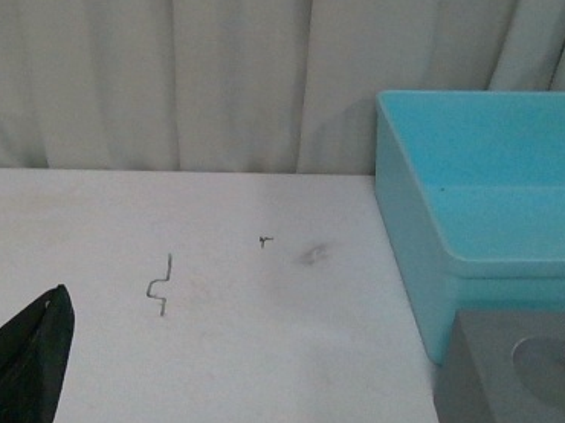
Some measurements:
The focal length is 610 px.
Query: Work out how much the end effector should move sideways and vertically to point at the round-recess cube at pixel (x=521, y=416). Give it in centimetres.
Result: right 12.0 centimeters, down 17.9 centimeters
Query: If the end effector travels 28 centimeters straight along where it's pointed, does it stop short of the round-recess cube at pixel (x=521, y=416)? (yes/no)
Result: no
